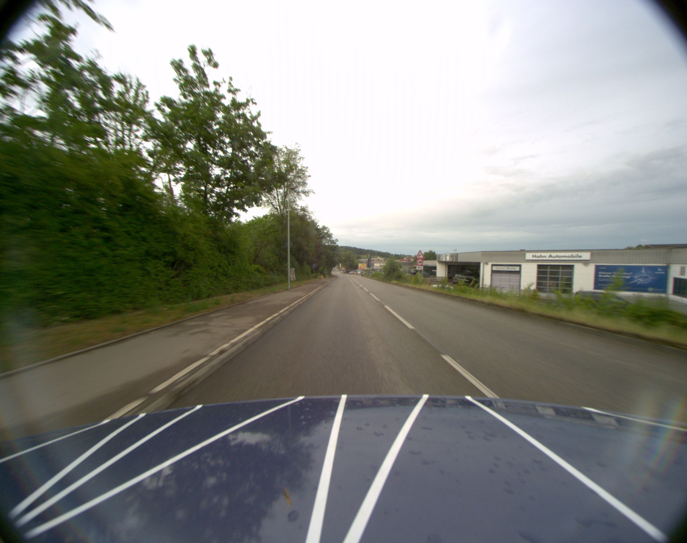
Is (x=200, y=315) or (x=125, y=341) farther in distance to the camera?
(x=200, y=315)

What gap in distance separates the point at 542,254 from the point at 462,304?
23383 mm

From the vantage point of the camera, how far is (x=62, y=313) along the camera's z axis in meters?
5.57

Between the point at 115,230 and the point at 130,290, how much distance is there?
1.77 meters

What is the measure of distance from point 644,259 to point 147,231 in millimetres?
37970

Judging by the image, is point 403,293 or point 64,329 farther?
point 403,293

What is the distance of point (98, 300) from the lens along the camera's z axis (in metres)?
6.34

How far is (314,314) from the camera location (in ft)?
31.4

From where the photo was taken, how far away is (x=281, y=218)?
2423 centimetres

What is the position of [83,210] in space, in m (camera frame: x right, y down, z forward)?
(-6.35, -1.55, 5.86)

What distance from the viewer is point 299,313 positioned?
9915 millimetres

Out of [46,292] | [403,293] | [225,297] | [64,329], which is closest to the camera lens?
[46,292]

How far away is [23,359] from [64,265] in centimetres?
253

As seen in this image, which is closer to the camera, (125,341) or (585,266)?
(125,341)

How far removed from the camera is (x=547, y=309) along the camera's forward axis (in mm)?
7739

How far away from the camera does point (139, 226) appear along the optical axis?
7.68 m

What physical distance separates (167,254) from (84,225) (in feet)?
9.22

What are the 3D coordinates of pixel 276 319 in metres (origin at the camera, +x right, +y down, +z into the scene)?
(-2.32, 1.51, 8.15)

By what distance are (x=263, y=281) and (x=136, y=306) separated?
36.5 ft

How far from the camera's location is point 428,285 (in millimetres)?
19736

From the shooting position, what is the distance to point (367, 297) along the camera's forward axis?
1466 cm

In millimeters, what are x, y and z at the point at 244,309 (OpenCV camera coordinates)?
(-4106, 1450, 9898)

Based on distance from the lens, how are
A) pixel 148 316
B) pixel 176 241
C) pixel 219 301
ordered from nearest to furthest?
pixel 148 316
pixel 176 241
pixel 219 301
